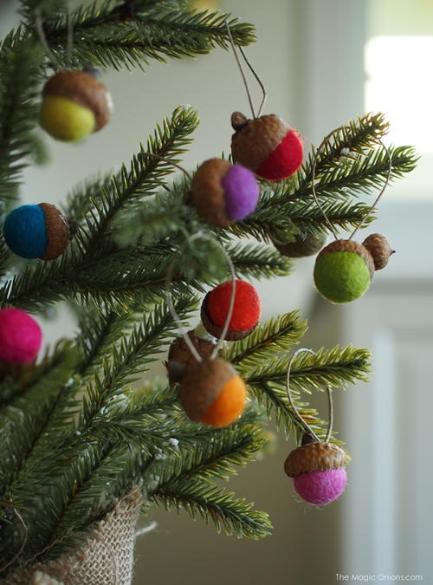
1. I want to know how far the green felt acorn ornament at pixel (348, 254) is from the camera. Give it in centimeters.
34.4 cm
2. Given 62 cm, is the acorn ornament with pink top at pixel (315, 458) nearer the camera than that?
yes
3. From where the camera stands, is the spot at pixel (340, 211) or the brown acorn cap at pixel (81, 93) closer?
the brown acorn cap at pixel (81, 93)
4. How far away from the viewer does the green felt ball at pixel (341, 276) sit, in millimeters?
341 mm
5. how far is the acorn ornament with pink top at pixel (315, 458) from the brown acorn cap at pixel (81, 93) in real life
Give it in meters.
0.153 m
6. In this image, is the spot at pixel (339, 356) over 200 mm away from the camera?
yes
